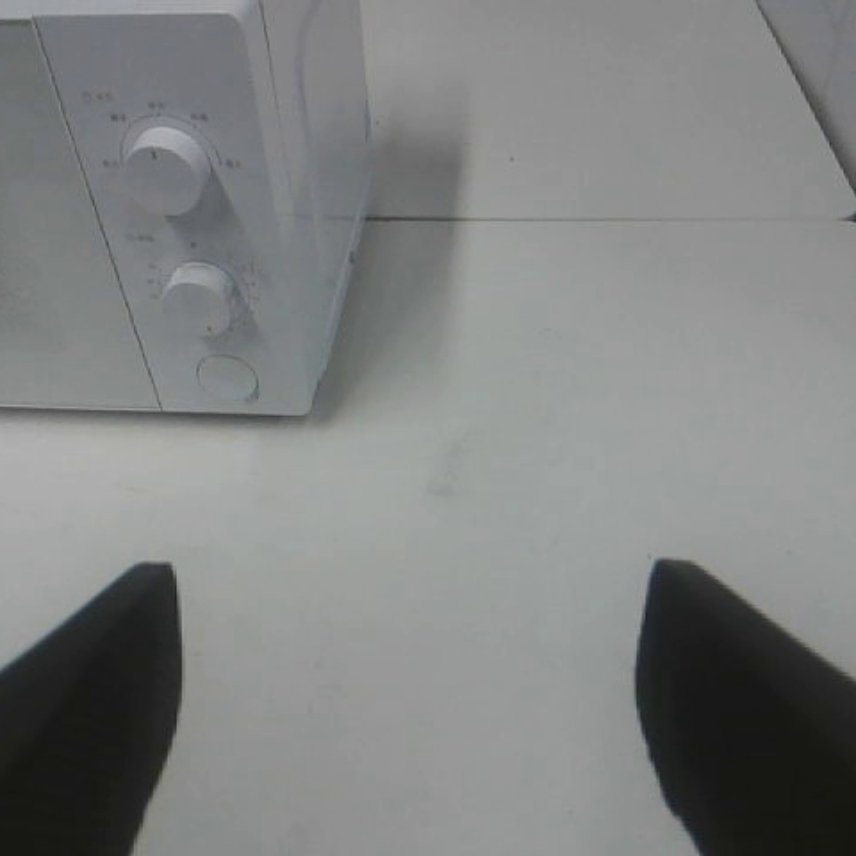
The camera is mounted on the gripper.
> Toward which side edge of the image should the microwave at (102, 197) be moved to line up with the gripper?
right
> quick one: gripper goes right, does it move away from the round button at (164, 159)?
Yes
> In this image, which way should the gripper move vertically to get farther from the round button? Answer up or down.
down
